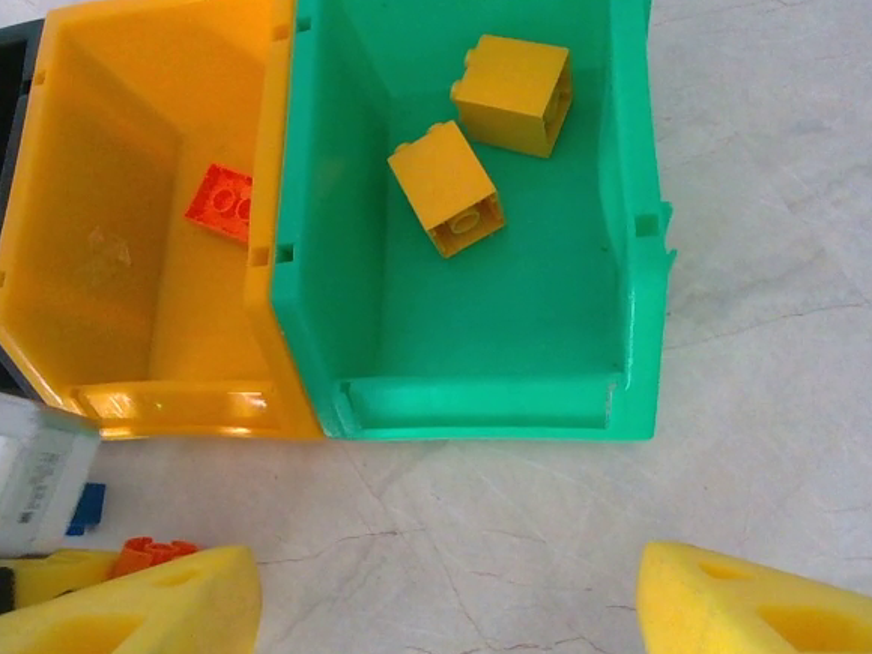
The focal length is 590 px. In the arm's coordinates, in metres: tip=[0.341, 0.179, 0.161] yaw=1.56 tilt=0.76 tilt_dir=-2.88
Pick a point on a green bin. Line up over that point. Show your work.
Green bin: pixel (490, 403)
Spot straight below the gripper: (539, 536)
Gap right in the image ~ -0.010 m
Gap up in the image ~ 0.046 m
Image right, in the arm's axes = (cos(yaw), sin(yaw)) = (cos(1.56), sin(1.56)) = (0.011, 1.000)
Image up, in the arm's axes = (-sin(yaw), cos(yaw)) = (-1.000, 0.011)
Move = gap right * image right + gap up * image up = -0.010 * (0.011, 1.000) + 0.046 * (-1.000, 0.011) = (-0.046, -0.009) m
Target = tip + move = (0.341, 0.179) + (-0.046, -0.009) = (0.295, 0.170) m
Distance to move = sqrt((-0.046)**2 + (-0.009)**2) = 0.047 m
Lined up before moving (within 0.02 m)? 0.047 >= 0.02, so no
